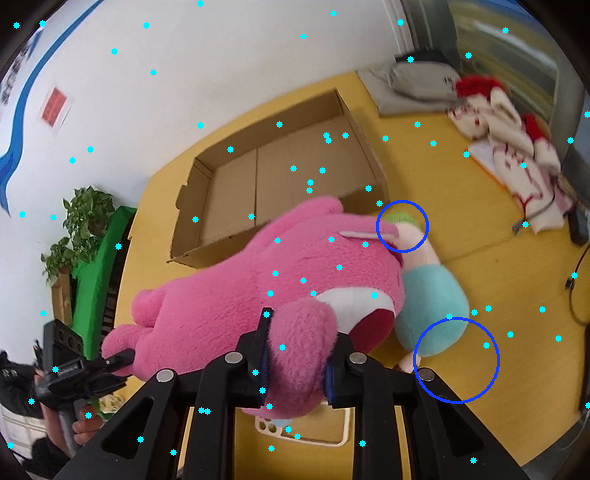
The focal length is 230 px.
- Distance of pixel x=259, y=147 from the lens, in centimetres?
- 60.2cm
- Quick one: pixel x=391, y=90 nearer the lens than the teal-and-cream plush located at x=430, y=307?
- No
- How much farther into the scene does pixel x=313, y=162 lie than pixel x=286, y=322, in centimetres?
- 39.7cm
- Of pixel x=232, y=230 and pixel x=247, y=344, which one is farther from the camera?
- Pixel x=232, y=230
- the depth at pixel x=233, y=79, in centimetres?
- 65.4cm
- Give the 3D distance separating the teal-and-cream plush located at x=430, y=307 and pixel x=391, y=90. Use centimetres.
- 57.2cm
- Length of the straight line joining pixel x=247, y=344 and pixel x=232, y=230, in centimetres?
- 42.9cm
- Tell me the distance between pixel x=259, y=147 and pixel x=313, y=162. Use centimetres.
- 20.7cm
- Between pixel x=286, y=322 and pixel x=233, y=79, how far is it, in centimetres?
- 91.0cm
